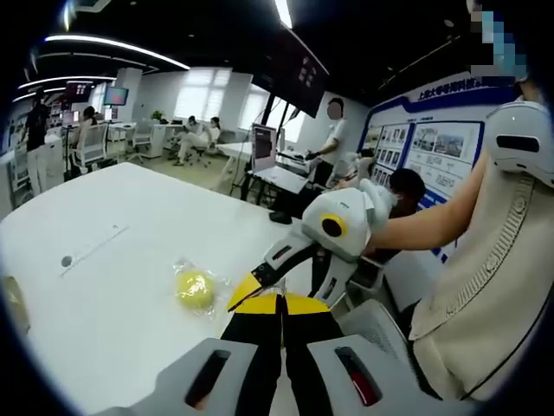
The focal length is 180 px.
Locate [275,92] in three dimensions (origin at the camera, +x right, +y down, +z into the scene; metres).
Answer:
(-0.023, -0.525, 0.716)

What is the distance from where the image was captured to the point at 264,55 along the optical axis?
563 millimetres

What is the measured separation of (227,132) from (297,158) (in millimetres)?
3371

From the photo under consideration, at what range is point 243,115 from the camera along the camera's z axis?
4360 millimetres

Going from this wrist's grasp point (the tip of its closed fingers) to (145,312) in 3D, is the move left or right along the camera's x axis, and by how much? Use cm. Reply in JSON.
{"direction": "left", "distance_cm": 25.7}

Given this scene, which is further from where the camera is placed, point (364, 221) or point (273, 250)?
point (273, 250)

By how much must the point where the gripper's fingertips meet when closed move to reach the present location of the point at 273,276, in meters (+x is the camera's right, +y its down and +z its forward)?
(-0.006, 0.022, 0.062)

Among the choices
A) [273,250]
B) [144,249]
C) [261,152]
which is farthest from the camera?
[261,152]

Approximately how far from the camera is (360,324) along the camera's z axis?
0.255m

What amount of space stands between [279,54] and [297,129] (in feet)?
12.997

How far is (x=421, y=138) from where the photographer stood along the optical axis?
1.593 m

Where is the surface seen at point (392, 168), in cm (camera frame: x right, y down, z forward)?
(160.8, -56.7, 224.8)

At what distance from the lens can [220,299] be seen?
13.53 inches

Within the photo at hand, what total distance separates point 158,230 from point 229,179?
2973mm

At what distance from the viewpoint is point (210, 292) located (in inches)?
12.55

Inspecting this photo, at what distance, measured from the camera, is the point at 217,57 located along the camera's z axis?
3534 millimetres

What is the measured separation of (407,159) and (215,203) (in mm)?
2288

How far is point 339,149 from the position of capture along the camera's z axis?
2137 millimetres

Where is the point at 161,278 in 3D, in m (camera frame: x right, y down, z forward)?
(-0.269, 0.159, 0.328)

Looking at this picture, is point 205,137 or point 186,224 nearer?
point 186,224

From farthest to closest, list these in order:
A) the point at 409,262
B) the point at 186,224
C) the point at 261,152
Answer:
the point at 409,262
the point at 261,152
the point at 186,224

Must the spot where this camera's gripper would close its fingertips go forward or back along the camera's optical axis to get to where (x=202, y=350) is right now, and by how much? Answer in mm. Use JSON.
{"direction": "back", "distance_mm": 79}

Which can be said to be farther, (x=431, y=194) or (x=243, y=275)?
(x=431, y=194)

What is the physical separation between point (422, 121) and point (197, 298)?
101.60 inches

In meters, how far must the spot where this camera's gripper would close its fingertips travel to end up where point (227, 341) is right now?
0.073

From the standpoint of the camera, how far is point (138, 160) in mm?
2960

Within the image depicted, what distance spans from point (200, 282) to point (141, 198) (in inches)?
19.83
